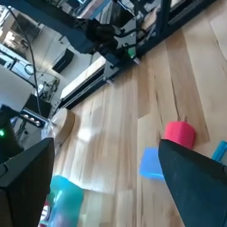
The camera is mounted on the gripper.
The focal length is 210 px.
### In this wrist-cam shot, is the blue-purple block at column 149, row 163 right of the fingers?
yes

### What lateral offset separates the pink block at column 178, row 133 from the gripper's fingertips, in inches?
right: 4.5 inches

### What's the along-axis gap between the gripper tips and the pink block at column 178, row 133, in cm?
about 16.7 centimetres

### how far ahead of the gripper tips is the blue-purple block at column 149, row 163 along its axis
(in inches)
about 6.8 inches

